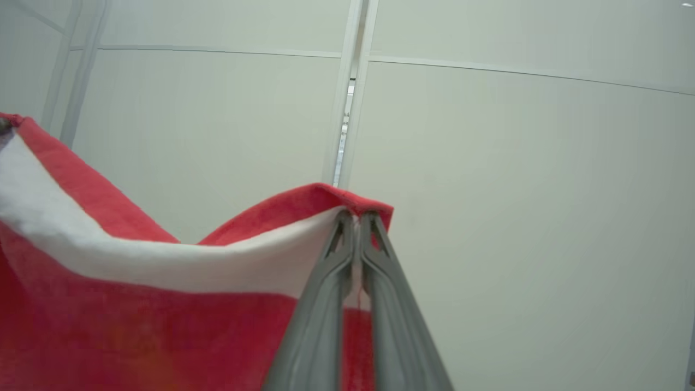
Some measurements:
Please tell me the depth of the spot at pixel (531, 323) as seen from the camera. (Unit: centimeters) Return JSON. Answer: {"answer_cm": 71.3}
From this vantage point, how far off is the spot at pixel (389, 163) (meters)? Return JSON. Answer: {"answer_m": 0.835}
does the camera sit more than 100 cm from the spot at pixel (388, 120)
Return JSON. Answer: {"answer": false}
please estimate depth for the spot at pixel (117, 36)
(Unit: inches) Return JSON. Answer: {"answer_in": 36.5}
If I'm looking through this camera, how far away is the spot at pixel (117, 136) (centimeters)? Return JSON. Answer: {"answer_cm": 90.9}
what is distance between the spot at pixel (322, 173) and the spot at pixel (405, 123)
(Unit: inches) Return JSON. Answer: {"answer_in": 12.0}
